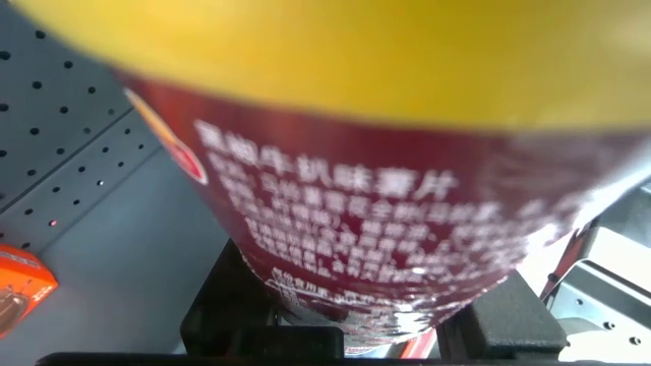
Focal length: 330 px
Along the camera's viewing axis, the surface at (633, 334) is 0.379 m out.
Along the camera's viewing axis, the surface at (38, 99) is 0.235 m out.
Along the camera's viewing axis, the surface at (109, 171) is 0.301 m out.
